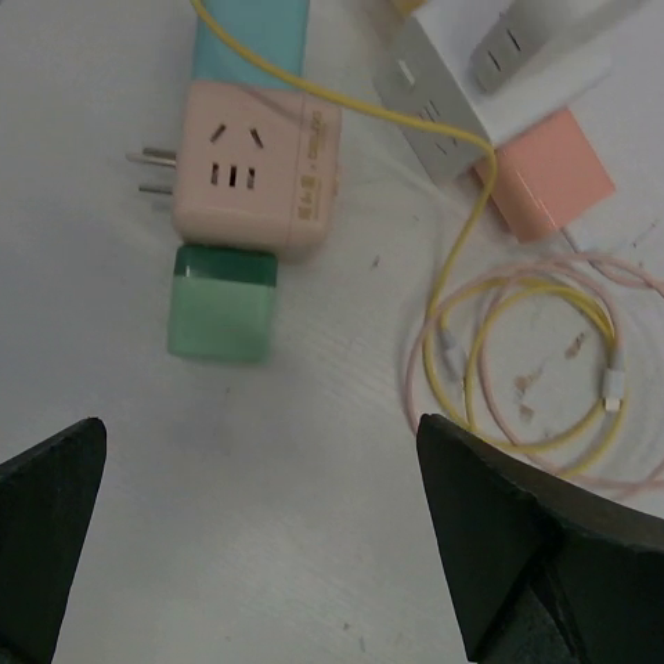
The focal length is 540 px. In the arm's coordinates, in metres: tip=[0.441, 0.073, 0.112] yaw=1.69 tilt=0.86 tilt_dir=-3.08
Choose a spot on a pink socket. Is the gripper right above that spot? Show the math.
Pink socket: pixel (253, 166)
Spot straight below the gripper: (255, 392)
Offset right in the picture ~ -0.003 m
Offset up in the picture ~ 0.085 m
Picture right, in the arm's axes = (cos(yaw), sin(yaw)) = (cos(1.69), sin(1.69)) = (-0.119, 0.993)
Picture up, in the arm's axes = (-sin(yaw), cos(yaw)) = (-0.993, -0.119)
Move = offset right * picture right + offset up * picture up = -0.003 * (-0.119, 0.993) + 0.085 * (-0.993, -0.119) = (-0.084, -0.013) m
Goal = tip + move = (0.441, 0.073) + (-0.084, -0.013) = (0.357, 0.060) m
Length of the move = sqrt((-0.084)**2 + (-0.013)**2) = 0.085 m
Lined up (within 0.02 m)? 0.085 >= 0.02, so no
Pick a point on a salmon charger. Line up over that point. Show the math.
Salmon charger: pixel (549, 172)
Spot straight below the gripper: (255, 392)
Offset right in the picture ~ 0.120 m
Offset up in the picture ~ 0.094 m
Picture right, in the arm's axes = (cos(yaw), sin(yaw)) = (cos(1.69), sin(1.69)) = (-0.119, 0.993)
Picture up, in the arm's axes = (-sin(yaw), cos(yaw)) = (-0.993, -0.119)
Move = offset right * picture right + offset up * picture up = 0.120 * (-0.119, 0.993) + 0.094 * (-0.993, -0.119) = (-0.108, 0.108) m
Goal = tip + move = (0.441, 0.073) + (-0.108, 0.108) = (0.333, 0.181) m
Length of the move = sqrt((-0.108)**2 + 0.108**2) = 0.153 m
Lined up before the move (within 0.02 m)? 0.153 >= 0.02, so no
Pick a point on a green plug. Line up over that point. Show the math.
Green plug: pixel (222, 296)
Spot straight below the gripper: (255, 392)
Offset right in the picture ~ -0.014 m
Offset up in the picture ~ 0.041 m
Picture right, in the arm's axes = (cos(yaw), sin(yaw)) = (cos(1.69), sin(1.69)) = (-0.119, 0.993)
Picture up, in the arm's axes = (-sin(yaw), cos(yaw)) = (-0.993, -0.119)
Move = offset right * picture right + offset up * picture up = -0.014 * (-0.119, 0.993) + 0.041 * (-0.993, -0.119) = (-0.039, -0.019) m
Goal = tip + move = (0.441, 0.073) + (-0.039, -0.019) = (0.402, 0.054) m
Length of the move = sqrt((-0.039)**2 + (-0.019)**2) = 0.043 m
Lined up before the move (within 0.02 m)? 0.043 >= 0.02, so no
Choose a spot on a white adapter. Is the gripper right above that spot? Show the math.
White adapter: pixel (491, 71)
Spot straight below the gripper: (255, 392)
Offset right in the picture ~ 0.075 m
Offset up in the picture ~ 0.113 m
Picture right, in the arm's axes = (cos(yaw), sin(yaw)) = (cos(1.69), sin(1.69)) = (-0.119, 0.993)
Picture up, in the arm's axes = (-sin(yaw), cos(yaw)) = (-0.993, -0.119)
Move = offset right * picture right + offset up * picture up = 0.075 * (-0.119, 0.993) + 0.113 * (-0.993, -0.119) = (-0.121, 0.061) m
Goal = tip + move = (0.441, 0.073) + (-0.121, 0.061) = (0.320, 0.134) m
Length of the move = sqrt((-0.121)**2 + 0.061**2) = 0.136 m
Lined up (within 0.02 m)? 0.136 >= 0.02, so no
